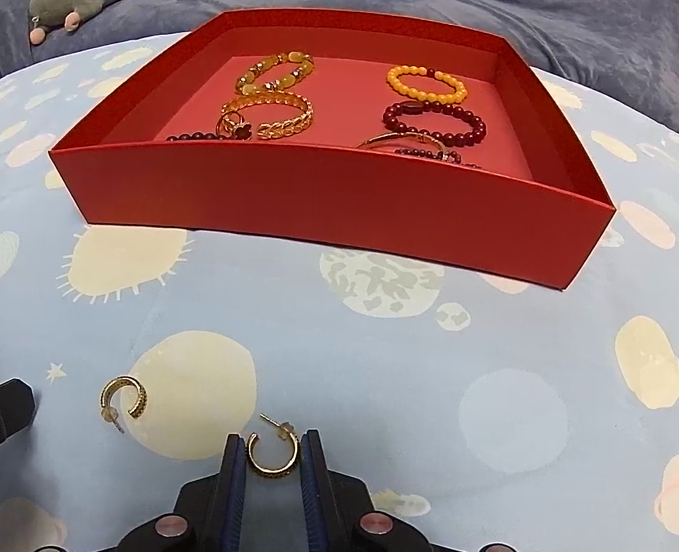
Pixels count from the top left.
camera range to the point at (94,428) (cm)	11.7
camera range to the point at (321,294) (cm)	16.0
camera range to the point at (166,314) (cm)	15.0
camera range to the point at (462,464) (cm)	11.9
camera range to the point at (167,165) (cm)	15.1
